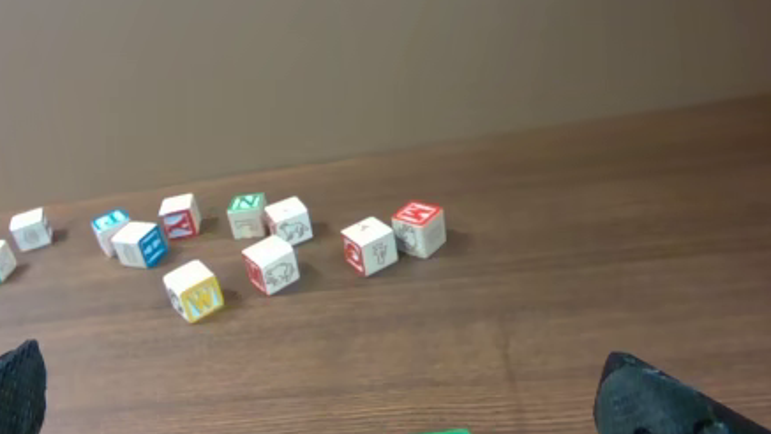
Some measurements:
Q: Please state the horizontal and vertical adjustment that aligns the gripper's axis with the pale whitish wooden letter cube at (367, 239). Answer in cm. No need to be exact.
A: 3 cm to the right / 15 cm down
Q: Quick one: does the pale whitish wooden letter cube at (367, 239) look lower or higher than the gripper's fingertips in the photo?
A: Higher
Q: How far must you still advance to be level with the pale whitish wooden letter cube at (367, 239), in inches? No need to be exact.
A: Approximately 12 in
